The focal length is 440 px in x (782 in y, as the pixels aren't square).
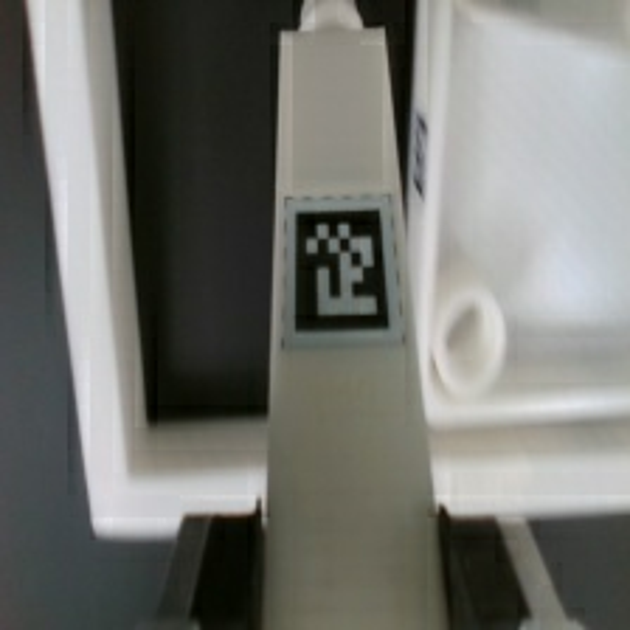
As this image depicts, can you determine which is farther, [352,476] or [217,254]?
[217,254]

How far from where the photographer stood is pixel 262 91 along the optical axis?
0.213m

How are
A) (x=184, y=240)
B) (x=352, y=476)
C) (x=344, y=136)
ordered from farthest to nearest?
1. (x=184, y=240)
2. (x=344, y=136)
3. (x=352, y=476)

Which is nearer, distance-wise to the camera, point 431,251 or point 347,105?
point 347,105

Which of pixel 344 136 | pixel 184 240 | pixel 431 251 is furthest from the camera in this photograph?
pixel 184 240

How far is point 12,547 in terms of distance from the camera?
26.2 cm

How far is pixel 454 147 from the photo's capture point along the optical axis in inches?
8.73

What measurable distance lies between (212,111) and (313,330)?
148 mm

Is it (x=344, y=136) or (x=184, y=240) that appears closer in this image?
(x=344, y=136)

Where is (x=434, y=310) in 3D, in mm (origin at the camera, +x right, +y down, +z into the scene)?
(55, 0, 212)

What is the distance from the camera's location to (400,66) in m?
0.213

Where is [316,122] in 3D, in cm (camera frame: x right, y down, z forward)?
(-0.1, -2.5, 10.6)

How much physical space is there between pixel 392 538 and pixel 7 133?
0.222m

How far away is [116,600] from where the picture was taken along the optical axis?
273mm

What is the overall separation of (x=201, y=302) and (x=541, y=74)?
183mm

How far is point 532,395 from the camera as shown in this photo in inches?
8.88

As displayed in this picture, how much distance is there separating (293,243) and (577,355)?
21.4 cm

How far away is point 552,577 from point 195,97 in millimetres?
270

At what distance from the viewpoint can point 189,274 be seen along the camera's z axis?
232 mm

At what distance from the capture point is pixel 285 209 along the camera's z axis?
0.316ft

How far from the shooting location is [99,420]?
0.703 ft

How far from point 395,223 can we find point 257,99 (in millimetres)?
136

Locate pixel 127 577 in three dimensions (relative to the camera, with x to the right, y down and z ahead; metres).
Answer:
(-0.116, 0.091, 0.270)
